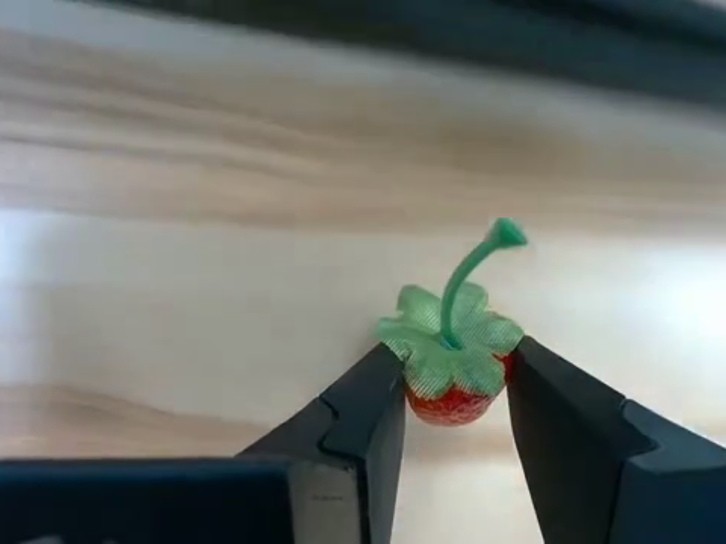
Prompt: Checking: how far is the small red strawberry @ <452, 383> from my camera right now? Reply in plain English.
Response: It's roughly 10.2 cm from the lens.

Prompt: To aim at the small red strawberry @ <452, 383>, where should the TCP go, across and up or down? Reply in plain English.
Response: Slide 0.3 cm to the left and 0.0 cm down.

